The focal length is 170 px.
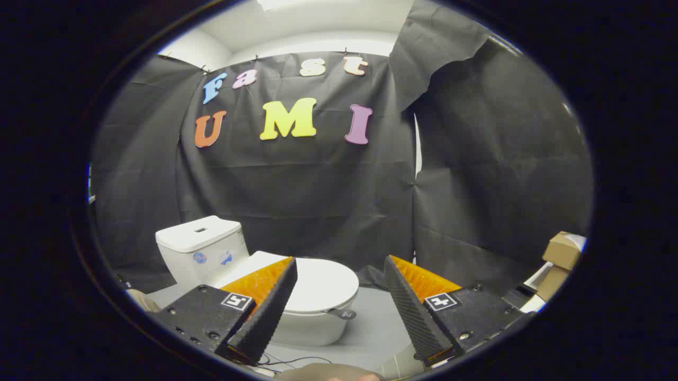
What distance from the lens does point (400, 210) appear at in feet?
3.309

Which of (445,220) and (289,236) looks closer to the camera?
(445,220)

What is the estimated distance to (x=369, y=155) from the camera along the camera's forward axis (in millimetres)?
1067

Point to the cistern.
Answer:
[202,248]

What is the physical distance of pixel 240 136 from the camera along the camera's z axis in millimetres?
987

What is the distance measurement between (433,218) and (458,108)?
64.1cm

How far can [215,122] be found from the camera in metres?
0.939

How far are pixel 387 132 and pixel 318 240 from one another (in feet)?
3.071

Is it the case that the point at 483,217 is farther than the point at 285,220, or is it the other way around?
the point at 285,220

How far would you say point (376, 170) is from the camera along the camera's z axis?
42.04 inches

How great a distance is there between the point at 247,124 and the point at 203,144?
0.444 meters

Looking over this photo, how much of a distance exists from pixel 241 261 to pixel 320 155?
82.1 cm

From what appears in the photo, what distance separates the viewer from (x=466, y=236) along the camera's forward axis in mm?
566

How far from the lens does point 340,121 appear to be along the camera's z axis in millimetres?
1029

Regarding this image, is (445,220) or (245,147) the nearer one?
(445,220)

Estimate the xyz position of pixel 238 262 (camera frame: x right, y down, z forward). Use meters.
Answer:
(-0.430, 0.326, 0.542)

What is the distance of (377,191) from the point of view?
3.521 ft

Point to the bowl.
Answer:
(310, 330)

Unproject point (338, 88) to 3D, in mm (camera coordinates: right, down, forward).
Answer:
(-40, -839, 984)
